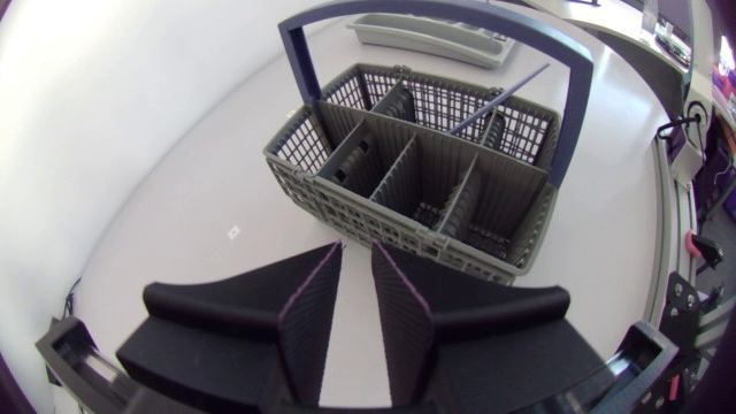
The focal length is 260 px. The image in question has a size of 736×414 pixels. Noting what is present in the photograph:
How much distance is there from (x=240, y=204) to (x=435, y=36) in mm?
509

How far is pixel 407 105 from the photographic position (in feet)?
0.828

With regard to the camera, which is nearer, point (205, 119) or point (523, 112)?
point (523, 112)

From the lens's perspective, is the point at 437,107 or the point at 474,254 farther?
the point at 437,107

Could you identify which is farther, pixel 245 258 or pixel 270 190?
pixel 270 190

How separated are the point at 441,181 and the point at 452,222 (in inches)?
2.69

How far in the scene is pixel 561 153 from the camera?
122 millimetres

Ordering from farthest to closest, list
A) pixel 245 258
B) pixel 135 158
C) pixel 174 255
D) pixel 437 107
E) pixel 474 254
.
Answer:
pixel 135 158, pixel 174 255, pixel 245 258, pixel 437 107, pixel 474 254

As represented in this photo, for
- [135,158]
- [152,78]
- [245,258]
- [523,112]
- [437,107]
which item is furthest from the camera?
[135,158]

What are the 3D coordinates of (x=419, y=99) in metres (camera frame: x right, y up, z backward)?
(0.065, 0.092, -0.257)

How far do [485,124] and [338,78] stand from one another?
0.507 feet

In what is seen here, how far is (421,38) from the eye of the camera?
1.411 feet

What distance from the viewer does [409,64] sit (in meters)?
0.455

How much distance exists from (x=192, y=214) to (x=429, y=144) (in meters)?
0.374

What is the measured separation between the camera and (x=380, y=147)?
23.8cm

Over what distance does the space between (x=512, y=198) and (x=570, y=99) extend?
0.100 m

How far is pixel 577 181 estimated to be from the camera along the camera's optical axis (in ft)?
0.796

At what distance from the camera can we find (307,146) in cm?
27.2

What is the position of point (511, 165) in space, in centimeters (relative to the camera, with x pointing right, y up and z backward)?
(11.0, 1.6, -16.3)

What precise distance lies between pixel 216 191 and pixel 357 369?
1.094 ft

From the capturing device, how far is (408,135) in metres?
0.209

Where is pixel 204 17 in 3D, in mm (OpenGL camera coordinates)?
(-359, 398, -437)

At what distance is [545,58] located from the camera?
397 millimetres
